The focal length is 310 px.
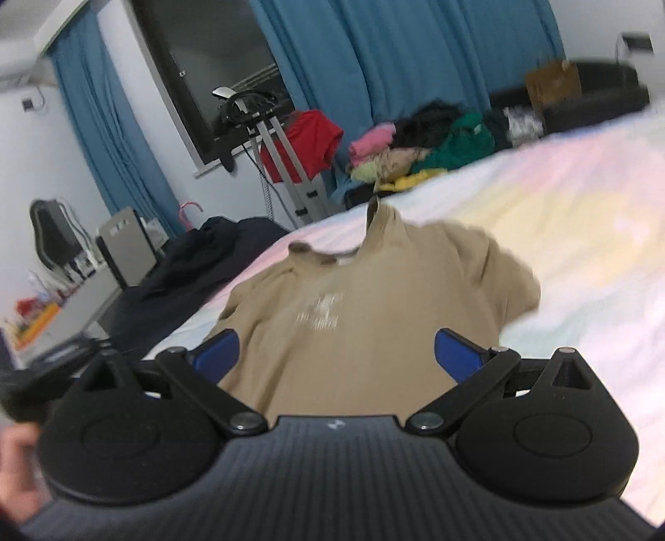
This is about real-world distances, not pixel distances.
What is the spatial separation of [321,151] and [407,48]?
73.7 cm

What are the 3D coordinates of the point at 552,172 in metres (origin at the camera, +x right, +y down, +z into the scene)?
(0.427, -0.164, 0.480)

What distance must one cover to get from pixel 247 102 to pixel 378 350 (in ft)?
3.609

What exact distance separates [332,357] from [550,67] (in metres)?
1.615

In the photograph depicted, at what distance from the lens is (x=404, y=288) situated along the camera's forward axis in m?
0.380

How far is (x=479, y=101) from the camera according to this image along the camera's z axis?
1.379 metres

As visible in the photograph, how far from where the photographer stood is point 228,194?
5.865 ft

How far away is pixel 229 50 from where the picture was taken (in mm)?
1483

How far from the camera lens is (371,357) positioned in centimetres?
33.2

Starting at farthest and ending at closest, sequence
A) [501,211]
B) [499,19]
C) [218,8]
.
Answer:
[218,8] → [499,19] → [501,211]

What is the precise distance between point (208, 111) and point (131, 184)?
678 mm

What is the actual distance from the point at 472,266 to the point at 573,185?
317 millimetres

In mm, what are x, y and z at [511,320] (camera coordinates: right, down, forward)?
(205, 74, 312)

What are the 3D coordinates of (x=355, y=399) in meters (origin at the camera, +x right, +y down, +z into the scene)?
(0.021, 0.150, 0.300)

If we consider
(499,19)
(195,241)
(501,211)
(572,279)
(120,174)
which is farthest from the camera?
(120,174)

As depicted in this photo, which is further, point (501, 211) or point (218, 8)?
point (218, 8)

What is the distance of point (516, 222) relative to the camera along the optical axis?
43.5cm

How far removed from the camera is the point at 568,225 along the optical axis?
37.8 centimetres

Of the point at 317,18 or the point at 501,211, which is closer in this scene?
the point at 501,211

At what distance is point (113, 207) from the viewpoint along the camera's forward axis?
1.654 m

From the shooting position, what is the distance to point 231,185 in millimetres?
1764

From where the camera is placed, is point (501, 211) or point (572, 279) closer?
point (572, 279)

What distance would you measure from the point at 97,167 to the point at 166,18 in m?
1.099
